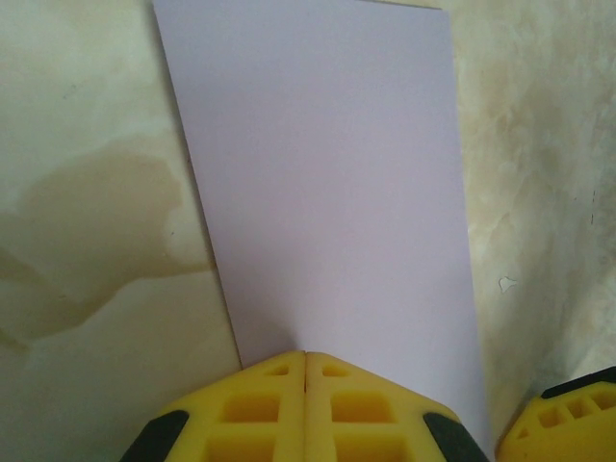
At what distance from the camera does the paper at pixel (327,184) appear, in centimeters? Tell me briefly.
The paper at pixel (327,184) appears at a camera distance of 9.8 centimeters.
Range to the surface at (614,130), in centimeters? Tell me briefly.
The estimated depth of the surface at (614,130) from the camera is 24.3 centimeters.
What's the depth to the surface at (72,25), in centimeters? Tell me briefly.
From where the picture was taken, the surface at (72,25) is about 6.2 centimeters away.
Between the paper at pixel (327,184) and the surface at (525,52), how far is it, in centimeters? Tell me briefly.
The distance of the surface at (525,52) from the paper at pixel (327,184) is about 12.7 centimeters.
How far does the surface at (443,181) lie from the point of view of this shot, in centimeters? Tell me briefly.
The surface at (443,181) sits 12.9 centimeters from the camera.
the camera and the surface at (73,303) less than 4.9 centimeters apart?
Nope.
